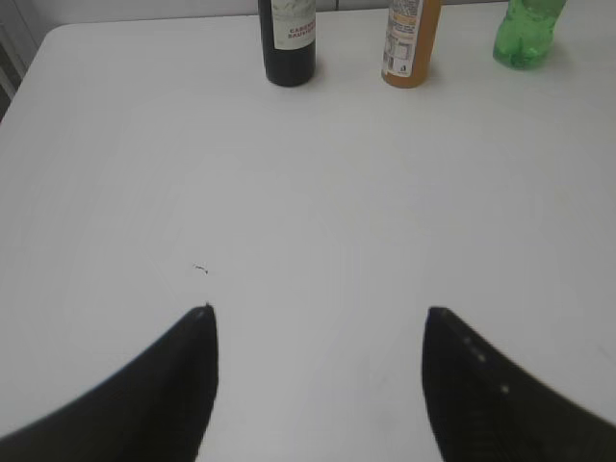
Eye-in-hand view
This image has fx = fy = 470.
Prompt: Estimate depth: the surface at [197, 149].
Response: about 47.9 centimetres

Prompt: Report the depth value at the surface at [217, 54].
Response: about 58.9 centimetres

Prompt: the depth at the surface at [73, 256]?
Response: about 39.5 centimetres

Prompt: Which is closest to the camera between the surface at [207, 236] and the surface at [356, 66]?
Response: the surface at [207, 236]

